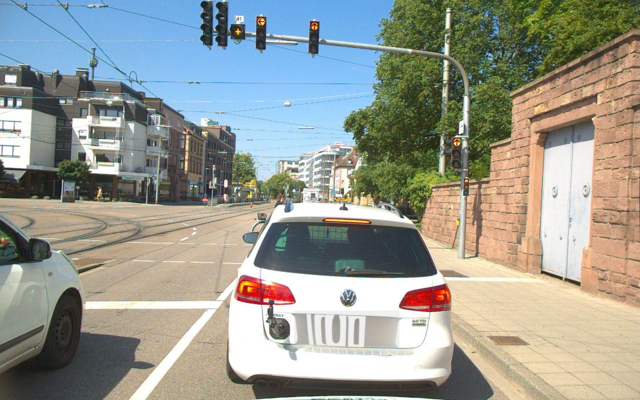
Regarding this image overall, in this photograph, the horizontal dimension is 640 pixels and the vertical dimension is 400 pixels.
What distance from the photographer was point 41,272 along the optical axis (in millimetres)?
4243

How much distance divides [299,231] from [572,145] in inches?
330

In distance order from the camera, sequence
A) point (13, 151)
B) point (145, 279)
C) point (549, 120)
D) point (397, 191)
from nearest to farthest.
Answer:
point (145, 279) < point (549, 120) < point (397, 191) < point (13, 151)

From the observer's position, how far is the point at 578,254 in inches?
397

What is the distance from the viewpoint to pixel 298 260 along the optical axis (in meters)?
3.73

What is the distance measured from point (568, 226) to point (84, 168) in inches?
2534

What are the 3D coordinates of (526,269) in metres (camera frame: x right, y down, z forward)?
(4.35, 1.49, 11.61)

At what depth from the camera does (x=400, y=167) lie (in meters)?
38.4

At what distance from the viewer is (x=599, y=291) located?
343 inches

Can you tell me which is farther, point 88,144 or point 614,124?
point 88,144

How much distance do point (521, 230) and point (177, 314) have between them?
8.26 meters

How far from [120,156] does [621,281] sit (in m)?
75.0

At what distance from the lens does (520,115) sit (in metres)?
12.4

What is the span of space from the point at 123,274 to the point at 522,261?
8326 mm

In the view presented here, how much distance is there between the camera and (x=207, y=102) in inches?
1656

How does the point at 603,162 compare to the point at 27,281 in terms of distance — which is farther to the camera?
the point at 603,162

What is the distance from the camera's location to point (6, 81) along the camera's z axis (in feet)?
218

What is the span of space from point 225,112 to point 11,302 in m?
24.2

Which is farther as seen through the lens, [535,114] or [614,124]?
[535,114]

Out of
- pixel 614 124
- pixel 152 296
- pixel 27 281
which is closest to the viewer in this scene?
pixel 27 281

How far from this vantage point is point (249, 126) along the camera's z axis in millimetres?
57703

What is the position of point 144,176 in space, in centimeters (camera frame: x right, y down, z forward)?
(-2379, -248, 7074)

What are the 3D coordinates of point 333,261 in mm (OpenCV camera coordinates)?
(60, 432, 3776)
